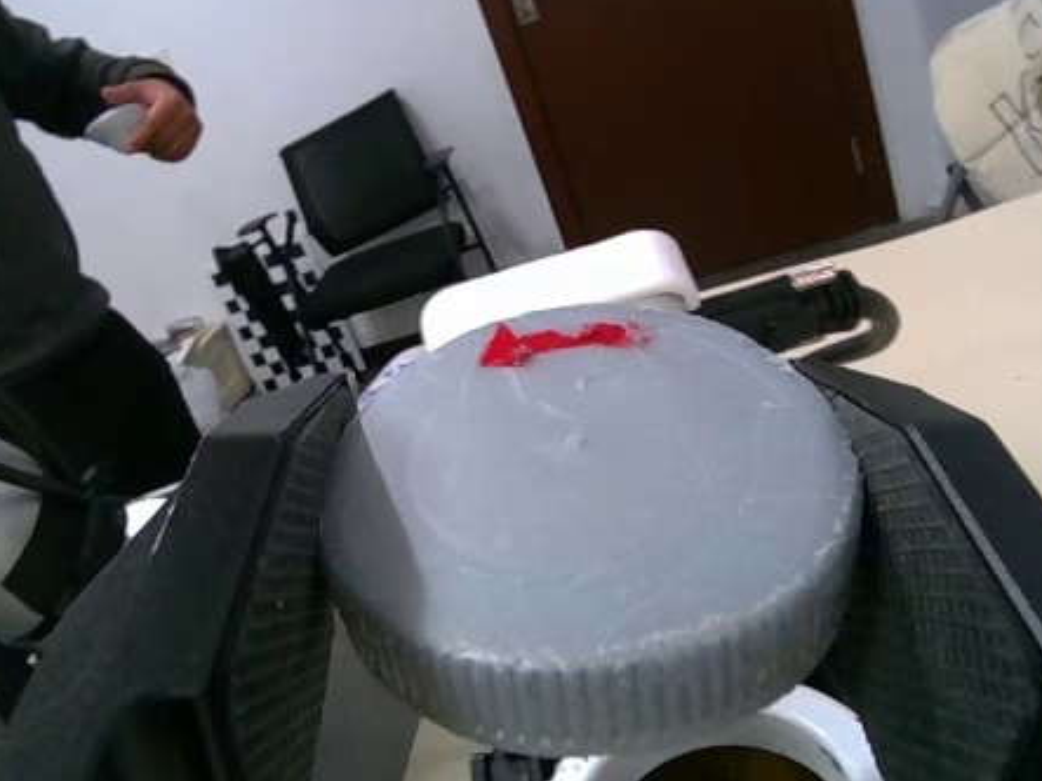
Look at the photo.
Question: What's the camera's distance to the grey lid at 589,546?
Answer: 7.4 cm or so.

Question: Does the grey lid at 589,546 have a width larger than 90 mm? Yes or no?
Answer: no

